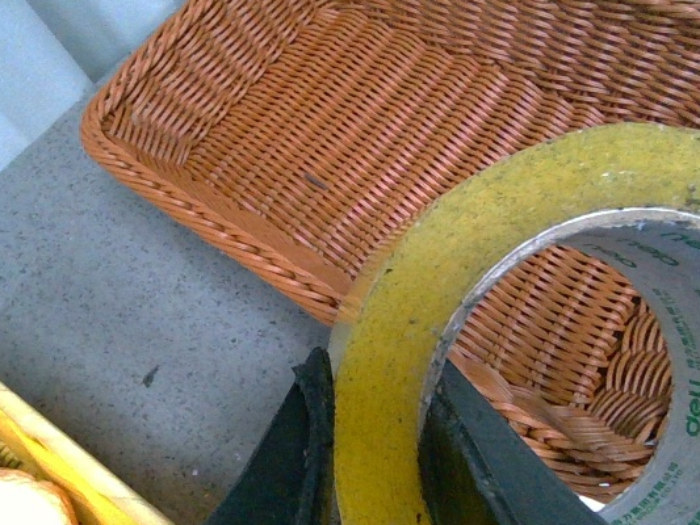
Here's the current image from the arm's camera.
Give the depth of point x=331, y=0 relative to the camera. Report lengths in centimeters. 38.0 cm
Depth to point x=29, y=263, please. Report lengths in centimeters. 33.3 cm
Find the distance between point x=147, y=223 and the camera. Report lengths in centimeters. 33.5 cm
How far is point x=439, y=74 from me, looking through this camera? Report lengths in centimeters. 34.7 cm
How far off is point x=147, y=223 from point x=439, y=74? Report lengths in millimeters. 213 mm
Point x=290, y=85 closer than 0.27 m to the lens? no
